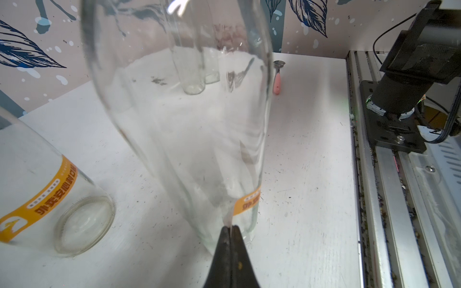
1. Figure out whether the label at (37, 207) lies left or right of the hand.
It's left for the label at (37, 207).
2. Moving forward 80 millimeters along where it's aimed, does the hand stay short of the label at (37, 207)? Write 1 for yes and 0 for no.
0
